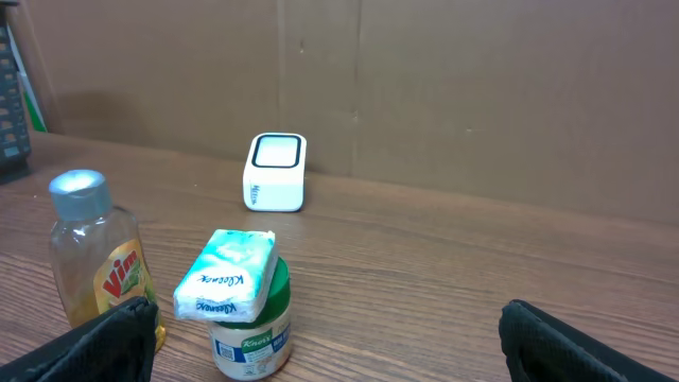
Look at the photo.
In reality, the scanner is 9 cm wide.
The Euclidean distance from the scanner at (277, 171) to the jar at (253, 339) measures 30 cm.
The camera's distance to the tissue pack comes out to 22 cm.
